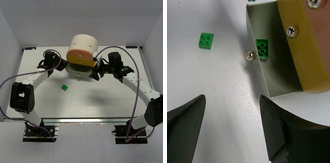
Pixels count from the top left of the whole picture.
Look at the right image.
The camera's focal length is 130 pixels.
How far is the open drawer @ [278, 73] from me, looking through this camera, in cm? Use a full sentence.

The open drawer @ [278, 73] appears at a camera distance of 35.3 cm.

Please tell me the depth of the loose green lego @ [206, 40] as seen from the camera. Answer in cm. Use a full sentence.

The loose green lego @ [206, 40] appears at a camera distance of 35.9 cm.

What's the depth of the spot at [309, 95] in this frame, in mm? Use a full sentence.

The spot at [309, 95] is at a depth of 367 mm.

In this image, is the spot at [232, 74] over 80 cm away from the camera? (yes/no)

no

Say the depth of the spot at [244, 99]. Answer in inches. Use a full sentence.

Looking through the camera, the spot at [244, 99] is about 13.8 in away.

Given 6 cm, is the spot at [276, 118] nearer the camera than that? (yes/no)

no

